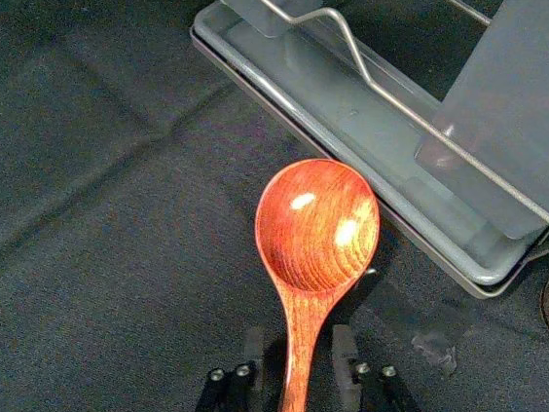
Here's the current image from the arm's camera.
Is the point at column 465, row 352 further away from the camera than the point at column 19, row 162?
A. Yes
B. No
B
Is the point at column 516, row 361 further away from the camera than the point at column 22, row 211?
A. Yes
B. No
B
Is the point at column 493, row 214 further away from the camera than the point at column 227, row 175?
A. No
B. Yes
A
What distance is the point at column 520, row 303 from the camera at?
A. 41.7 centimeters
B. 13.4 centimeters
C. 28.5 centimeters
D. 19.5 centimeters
D
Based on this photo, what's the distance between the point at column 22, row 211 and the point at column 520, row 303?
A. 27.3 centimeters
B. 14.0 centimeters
A
